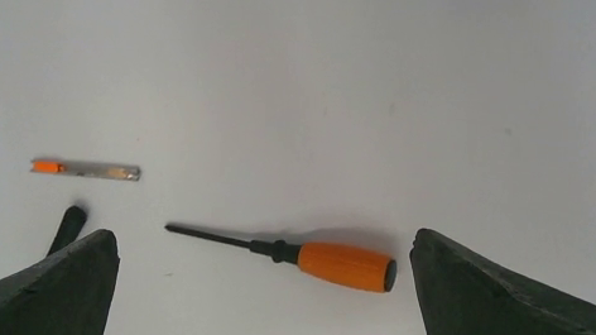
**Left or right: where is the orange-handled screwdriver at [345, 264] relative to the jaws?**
right

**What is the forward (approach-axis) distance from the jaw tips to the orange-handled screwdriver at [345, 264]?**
3.1 in

